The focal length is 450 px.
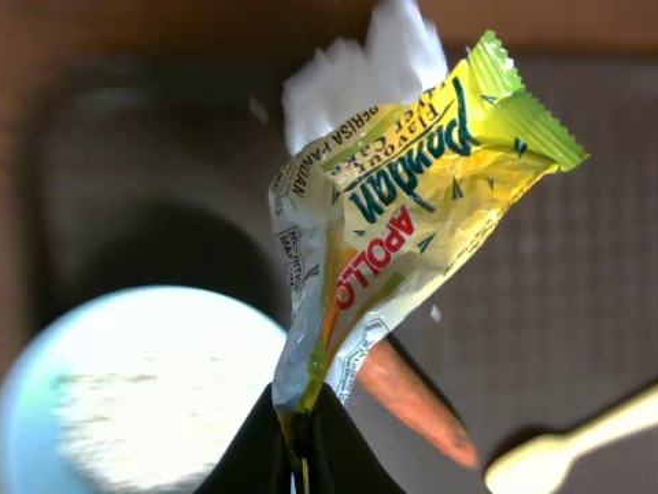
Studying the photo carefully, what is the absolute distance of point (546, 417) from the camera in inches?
10.59

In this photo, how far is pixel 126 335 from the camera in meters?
0.190

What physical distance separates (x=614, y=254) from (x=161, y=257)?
257 millimetres

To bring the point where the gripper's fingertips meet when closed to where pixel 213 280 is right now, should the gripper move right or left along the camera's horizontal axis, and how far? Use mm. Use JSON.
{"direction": "left", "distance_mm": 47}

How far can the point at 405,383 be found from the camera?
8.56 inches

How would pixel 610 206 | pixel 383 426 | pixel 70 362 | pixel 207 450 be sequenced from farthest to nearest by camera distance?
pixel 610 206 → pixel 383 426 → pixel 207 450 → pixel 70 362

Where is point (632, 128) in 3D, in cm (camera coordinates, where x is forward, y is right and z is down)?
(27.3, 17.6, -6.9)

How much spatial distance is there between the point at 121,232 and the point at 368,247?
0.142 metres

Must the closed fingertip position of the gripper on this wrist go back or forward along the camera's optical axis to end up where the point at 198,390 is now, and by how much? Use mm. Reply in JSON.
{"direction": "forward", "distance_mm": 104}

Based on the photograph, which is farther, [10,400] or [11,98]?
[11,98]

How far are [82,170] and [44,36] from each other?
0.201ft

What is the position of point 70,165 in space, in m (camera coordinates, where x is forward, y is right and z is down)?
(0.190, -0.116, -0.037)

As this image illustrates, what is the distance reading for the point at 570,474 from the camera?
276mm

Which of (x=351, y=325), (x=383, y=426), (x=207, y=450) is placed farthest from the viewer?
(x=383, y=426)

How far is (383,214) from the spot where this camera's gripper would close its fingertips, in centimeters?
4.7

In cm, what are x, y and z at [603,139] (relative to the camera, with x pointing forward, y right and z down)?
(26.8, 15.7, -6.2)

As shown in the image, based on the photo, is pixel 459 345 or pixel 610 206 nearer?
pixel 459 345

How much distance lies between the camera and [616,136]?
0.887 feet

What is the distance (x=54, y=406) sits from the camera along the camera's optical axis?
0.178 metres

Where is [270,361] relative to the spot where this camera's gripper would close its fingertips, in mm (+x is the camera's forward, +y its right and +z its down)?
(114, -19, 20)

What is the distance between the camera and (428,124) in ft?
0.340

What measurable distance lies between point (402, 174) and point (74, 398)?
0.564ft

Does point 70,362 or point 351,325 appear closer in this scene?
point 351,325

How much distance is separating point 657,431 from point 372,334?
0.947 feet

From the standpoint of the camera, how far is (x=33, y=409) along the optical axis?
16.7 centimetres

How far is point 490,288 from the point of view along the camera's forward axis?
25.4 centimetres

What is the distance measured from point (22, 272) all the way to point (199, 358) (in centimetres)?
8.9
